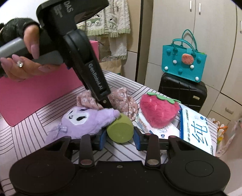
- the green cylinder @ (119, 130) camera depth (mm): 141
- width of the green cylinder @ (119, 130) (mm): 37
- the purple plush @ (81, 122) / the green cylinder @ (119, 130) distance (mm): 48
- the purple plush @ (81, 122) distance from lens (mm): 131
